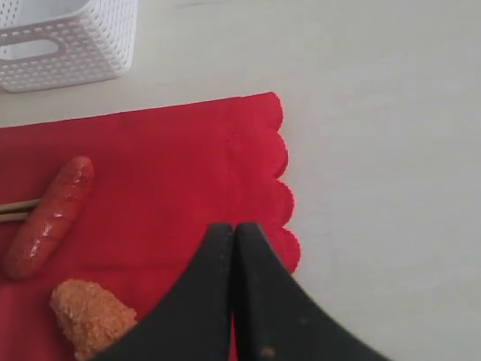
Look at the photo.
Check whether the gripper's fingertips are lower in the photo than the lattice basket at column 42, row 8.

yep

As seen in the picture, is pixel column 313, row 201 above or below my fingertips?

above

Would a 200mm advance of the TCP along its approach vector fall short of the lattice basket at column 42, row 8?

yep

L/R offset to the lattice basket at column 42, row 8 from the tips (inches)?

left 7.6in

